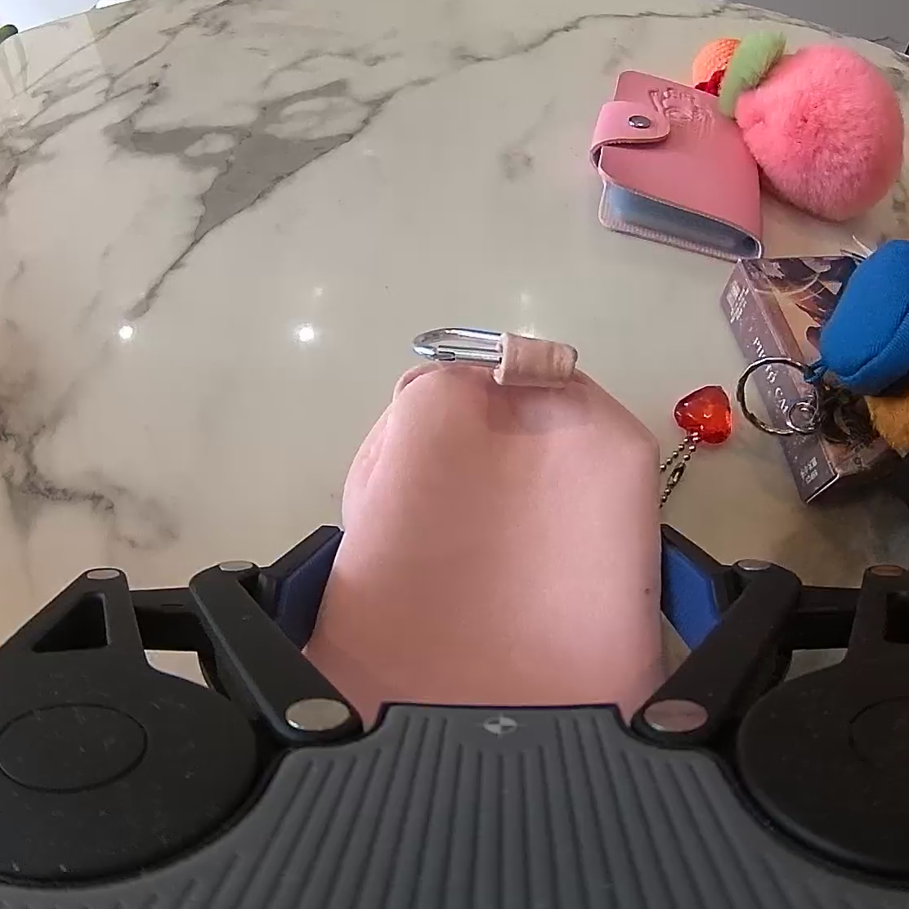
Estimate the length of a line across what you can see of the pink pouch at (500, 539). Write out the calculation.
Real size ≈ 6.6 cm
Endpoints: (342, 543), (659, 537)
Size in pixels = sqrt((659 - 342)^2 + (543 - 537)^2) = 317 px
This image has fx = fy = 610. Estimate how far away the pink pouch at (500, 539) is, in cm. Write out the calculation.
Depth = focal length * real size / size in pixels = 610 * 6.6 / 317 = 12.7 cm
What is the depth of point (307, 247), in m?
0.23
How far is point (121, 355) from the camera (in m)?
0.20
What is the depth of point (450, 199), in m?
0.24
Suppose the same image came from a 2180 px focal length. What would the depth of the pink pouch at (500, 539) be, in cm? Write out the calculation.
Depth = focal length * real size / size in pixels = 2180 * 6.6 / 317 = 45.4 cm
